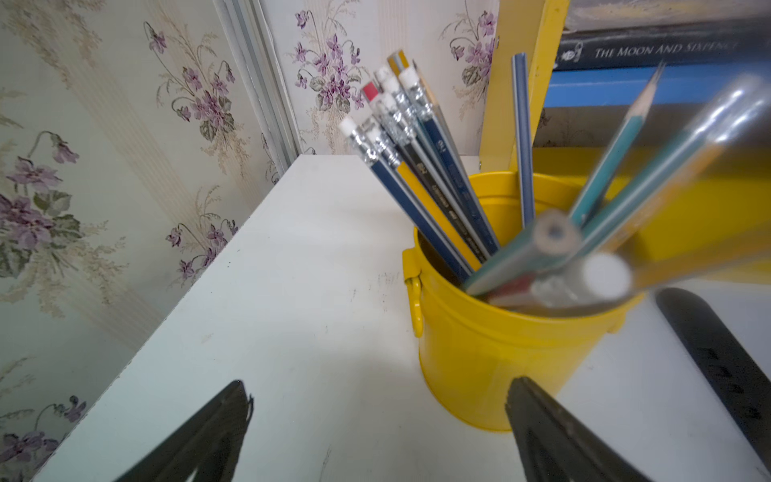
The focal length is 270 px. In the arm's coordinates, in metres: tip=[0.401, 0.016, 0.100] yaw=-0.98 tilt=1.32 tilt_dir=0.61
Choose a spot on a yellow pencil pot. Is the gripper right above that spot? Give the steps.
Yellow pencil pot: pixel (480, 354)
Where the gripper would land: (395, 460)
Error right in the picture ≈ 0.042 m
Error up in the picture ≈ 0.018 m
Picture right, in the arm's axes = (cos(yaw), sin(yaw)) = (cos(-0.98), sin(-0.98)) = (0.557, -0.830)
Picture up, in the arm's axes = (-sin(yaw), cos(yaw)) = (0.830, 0.557)
Move = error right × picture right + error up × picture up = 0.042 × (0.557, -0.830) + 0.018 × (0.830, 0.557) = (0.038, -0.025) m
New position = tip + move = (0.401, 0.016) + (0.038, -0.025) = (0.439, -0.009) m
Length of the move = √(0.038² + (-0.025)²) = 0.045 m
Lined up (within 0.02 m)? 0.045 ≥ 0.02, so no
